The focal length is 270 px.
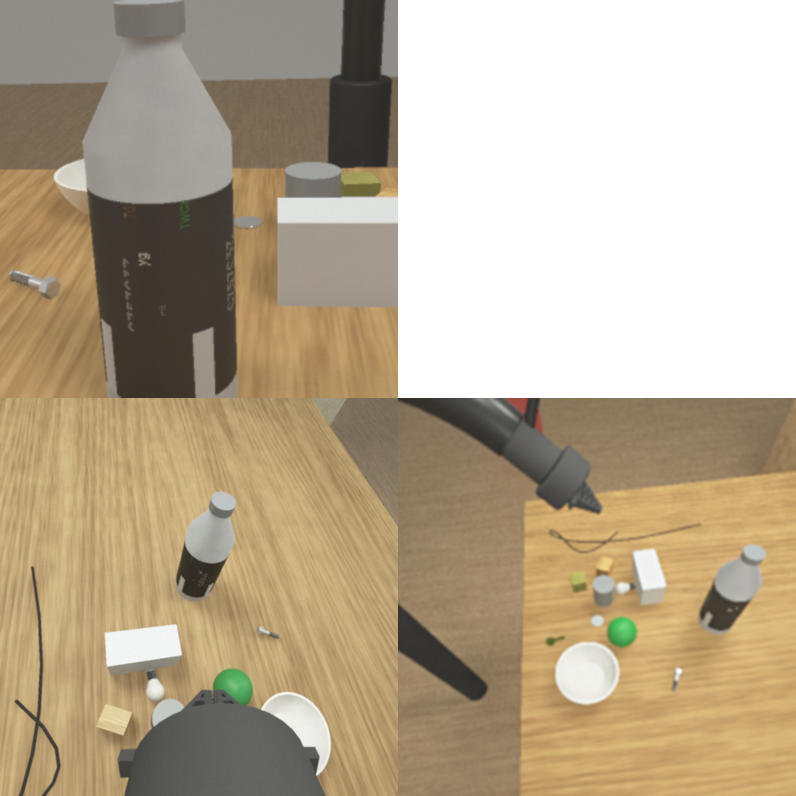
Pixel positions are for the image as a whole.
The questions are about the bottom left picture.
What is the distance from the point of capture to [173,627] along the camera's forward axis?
372mm

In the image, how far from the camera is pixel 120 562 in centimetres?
47.0

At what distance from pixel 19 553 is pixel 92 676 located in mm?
244

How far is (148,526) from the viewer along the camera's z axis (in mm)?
521

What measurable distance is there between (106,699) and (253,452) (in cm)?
68.8

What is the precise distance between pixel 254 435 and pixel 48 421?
52.2 centimetres

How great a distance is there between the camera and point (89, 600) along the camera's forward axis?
1.397 ft

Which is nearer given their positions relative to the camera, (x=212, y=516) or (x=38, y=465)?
(x=212, y=516)

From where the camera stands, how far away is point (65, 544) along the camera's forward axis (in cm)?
46.4

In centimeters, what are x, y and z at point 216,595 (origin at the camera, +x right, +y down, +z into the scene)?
(3.1, -0.2, 47.7)

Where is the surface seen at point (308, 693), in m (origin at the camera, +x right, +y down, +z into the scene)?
(0.175, 0.155, 0.426)

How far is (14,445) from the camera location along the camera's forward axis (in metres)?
0.550

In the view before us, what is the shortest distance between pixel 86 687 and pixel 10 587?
199 mm

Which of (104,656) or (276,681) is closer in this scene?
(104,656)

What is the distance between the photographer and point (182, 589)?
44.4 cm

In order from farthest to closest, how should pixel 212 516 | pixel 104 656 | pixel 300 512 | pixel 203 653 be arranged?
pixel 300 512
pixel 203 653
pixel 104 656
pixel 212 516

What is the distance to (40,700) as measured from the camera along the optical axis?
345 mm
